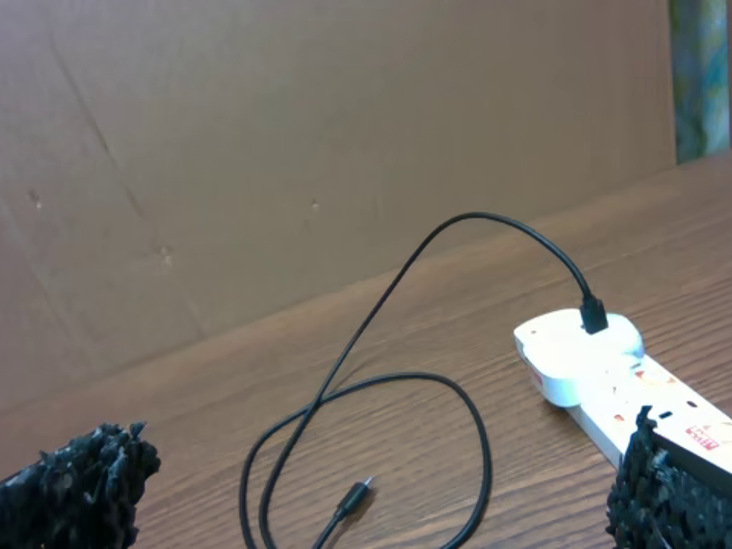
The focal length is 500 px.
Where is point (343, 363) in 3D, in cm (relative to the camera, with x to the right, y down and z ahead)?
(-2.1, 8.7, 48.5)

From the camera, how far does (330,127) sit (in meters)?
0.577

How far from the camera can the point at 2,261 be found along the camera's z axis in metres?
0.588

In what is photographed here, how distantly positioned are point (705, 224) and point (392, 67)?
373 millimetres

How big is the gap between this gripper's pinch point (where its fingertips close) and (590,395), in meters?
0.251

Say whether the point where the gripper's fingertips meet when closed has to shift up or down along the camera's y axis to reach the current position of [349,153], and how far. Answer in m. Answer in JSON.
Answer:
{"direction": "up", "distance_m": 0.179}

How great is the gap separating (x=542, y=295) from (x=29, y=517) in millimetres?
462

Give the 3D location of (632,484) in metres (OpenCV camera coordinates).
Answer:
(0.050, 0.039, 0.090)

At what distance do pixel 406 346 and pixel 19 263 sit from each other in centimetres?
46.8

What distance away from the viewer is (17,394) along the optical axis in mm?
646

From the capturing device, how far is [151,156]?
0.567 m

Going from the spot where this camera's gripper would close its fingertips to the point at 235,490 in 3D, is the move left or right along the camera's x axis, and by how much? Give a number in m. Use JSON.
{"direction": "left", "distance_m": 0.102}

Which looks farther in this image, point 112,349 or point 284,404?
point 112,349

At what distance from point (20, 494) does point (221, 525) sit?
1.064 ft

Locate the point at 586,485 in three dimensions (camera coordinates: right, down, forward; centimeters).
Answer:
(12.9, 12.3, 28.3)

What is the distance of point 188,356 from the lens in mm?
617

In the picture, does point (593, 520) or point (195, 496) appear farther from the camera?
point (195, 496)

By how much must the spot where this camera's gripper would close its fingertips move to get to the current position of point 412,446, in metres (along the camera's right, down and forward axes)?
(0.031, 0.090, 0.262)

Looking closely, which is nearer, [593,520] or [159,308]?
[593,520]

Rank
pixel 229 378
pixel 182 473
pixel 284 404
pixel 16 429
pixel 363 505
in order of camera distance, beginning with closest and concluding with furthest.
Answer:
1. pixel 363 505
2. pixel 182 473
3. pixel 284 404
4. pixel 229 378
5. pixel 16 429

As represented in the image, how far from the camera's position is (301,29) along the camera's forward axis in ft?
1.763

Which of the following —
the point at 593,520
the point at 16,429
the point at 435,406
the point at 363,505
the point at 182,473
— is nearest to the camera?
the point at 593,520

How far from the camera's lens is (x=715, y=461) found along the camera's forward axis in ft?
0.792

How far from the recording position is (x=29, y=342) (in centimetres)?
62.5

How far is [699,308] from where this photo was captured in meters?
0.381

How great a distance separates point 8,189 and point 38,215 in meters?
0.039

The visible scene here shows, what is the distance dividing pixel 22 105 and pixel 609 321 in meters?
0.606
